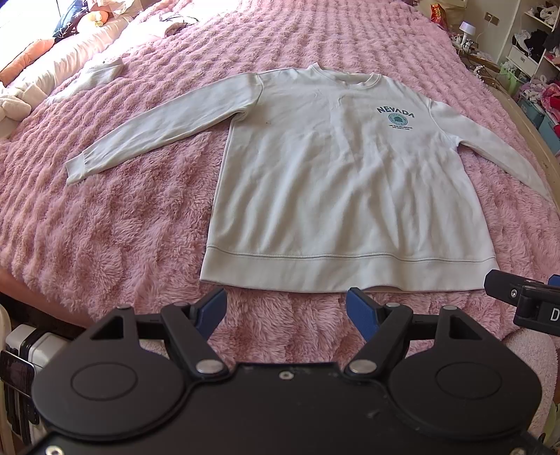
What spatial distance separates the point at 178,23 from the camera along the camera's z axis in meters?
0.941

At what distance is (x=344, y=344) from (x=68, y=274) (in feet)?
1.420

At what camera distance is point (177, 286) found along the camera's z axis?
31.1 cm

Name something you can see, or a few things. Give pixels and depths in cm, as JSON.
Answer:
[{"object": "pink fluffy bedspread", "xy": [104, 228], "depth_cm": 34.9}, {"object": "white long-sleeved sweatshirt", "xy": [335, 182], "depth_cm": 40.5}, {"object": "small white garment", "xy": [102, 71], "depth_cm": 64.2}]

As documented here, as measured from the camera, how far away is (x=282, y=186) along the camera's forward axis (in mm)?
400

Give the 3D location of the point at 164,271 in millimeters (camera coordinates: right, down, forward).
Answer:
(-166, 60, 321)

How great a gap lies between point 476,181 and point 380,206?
0.828ft

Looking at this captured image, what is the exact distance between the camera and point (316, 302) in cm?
32.1

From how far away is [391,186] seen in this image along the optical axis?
1.336 ft

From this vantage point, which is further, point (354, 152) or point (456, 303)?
point (354, 152)

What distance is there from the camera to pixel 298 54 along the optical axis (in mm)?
700

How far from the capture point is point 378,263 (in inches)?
13.11

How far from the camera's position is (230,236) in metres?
0.354

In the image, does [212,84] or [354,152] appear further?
[212,84]

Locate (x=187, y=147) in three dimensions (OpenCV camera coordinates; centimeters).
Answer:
(-18.8, -15.0, 45.0)

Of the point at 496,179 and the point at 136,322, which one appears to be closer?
the point at 136,322

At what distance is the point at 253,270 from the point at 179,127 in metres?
0.346

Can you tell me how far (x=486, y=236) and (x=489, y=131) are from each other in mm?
392
